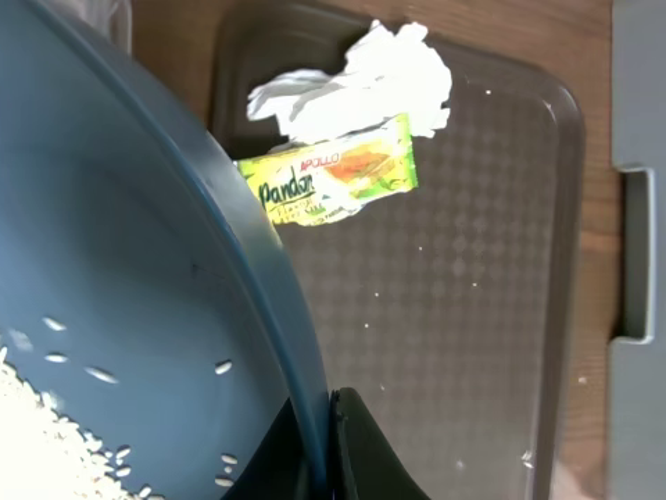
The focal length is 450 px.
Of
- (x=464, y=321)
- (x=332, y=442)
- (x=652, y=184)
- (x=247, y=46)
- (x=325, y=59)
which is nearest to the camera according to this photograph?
(x=332, y=442)

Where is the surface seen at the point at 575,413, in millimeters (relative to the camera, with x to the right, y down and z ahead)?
(215, 145, 405)

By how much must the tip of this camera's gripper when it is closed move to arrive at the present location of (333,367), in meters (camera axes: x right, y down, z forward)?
(0.004, 0.047, 0.218)

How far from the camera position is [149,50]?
267 millimetres

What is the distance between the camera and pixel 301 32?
29.8 cm

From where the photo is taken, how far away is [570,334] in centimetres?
40.0

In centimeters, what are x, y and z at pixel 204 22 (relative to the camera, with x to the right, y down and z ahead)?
(-8.1, -14.2, 27.9)

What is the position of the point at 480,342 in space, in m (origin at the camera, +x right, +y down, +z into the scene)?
(0.117, 0.073, 0.362)

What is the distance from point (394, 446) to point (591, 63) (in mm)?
368

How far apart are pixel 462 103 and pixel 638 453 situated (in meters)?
0.34

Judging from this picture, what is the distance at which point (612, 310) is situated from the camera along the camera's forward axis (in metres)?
0.42

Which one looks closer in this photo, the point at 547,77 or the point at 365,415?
the point at 365,415

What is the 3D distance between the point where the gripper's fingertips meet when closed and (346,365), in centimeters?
22.8

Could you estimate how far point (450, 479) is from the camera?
353 mm

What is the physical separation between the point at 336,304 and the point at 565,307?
21.4 centimetres

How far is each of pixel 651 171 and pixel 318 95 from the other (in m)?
0.30

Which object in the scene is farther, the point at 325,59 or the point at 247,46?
the point at 325,59

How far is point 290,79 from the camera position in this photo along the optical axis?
0.949ft

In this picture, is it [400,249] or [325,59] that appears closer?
[325,59]

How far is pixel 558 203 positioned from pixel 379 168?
7.13 inches

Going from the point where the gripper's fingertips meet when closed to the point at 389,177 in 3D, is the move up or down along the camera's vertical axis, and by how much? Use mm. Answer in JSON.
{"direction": "up", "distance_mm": 84}

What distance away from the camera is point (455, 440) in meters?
0.35

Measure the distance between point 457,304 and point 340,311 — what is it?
98 mm

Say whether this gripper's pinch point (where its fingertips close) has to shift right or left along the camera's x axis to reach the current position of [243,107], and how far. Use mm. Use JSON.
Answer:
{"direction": "left", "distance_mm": 54}

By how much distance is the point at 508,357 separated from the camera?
372 mm

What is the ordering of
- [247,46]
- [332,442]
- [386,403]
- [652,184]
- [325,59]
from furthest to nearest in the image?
[652,184], [386,403], [325,59], [247,46], [332,442]

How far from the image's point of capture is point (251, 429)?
0.11 metres
